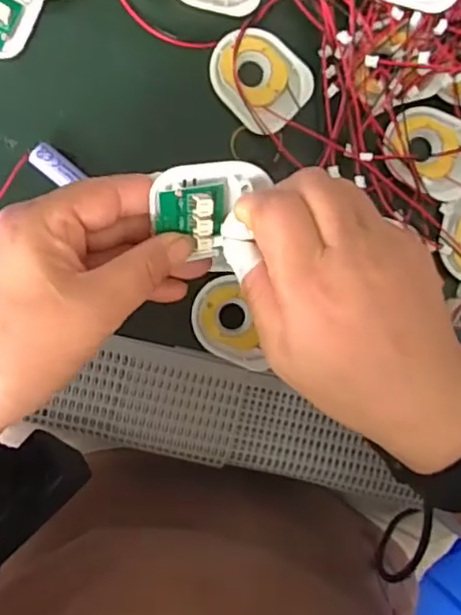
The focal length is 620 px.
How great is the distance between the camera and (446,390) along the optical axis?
0.831ft

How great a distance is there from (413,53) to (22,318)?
0.262 m

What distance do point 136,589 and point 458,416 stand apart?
0.523 ft

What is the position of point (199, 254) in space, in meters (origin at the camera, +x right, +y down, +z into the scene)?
(-0.014, -0.024, 0.280)

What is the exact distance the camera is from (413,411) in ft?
0.816

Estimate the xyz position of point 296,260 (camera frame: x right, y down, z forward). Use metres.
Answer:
(0.025, -0.018, 0.236)

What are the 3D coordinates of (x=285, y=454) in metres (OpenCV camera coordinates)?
(0.032, 0.088, 0.370)

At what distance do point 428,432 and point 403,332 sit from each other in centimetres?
4.4

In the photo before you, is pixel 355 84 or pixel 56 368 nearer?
pixel 56 368

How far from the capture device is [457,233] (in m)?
0.372

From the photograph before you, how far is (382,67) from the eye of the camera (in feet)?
1.153

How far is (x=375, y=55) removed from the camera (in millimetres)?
345

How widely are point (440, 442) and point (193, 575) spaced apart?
0.133 meters

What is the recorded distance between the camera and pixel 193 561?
1.004 ft

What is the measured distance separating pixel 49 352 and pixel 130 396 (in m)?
0.121

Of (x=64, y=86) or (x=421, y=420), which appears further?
(x=64, y=86)

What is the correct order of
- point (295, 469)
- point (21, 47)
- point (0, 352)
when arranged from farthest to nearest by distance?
point (295, 469), point (21, 47), point (0, 352)

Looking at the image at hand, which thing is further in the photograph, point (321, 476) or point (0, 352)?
point (321, 476)

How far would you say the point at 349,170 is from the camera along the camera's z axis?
359 millimetres

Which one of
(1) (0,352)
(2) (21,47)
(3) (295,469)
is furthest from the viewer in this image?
(3) (295,469)

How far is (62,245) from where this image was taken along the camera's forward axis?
0.782 ft

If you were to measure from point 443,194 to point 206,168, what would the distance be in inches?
6.76

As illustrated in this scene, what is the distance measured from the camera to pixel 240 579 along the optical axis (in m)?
0.301
